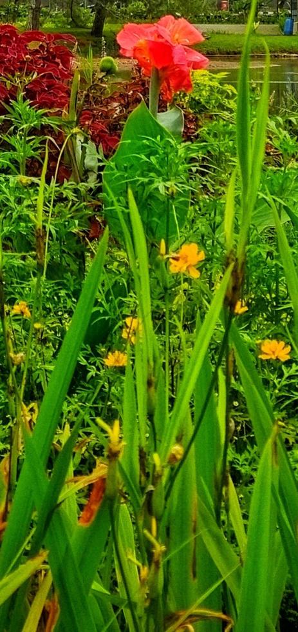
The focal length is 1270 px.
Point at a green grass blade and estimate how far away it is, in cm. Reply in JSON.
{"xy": [208, 480], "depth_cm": 129.6}
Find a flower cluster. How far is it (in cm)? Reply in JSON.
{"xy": [165, 51], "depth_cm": 239.9}
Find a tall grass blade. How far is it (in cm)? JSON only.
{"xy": [194, 365], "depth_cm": 112.7}
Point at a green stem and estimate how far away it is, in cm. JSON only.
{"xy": [202, 411], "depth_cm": 116.8}
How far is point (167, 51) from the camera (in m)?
2.399
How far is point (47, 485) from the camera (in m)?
1.149
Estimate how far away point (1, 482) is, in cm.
129.2
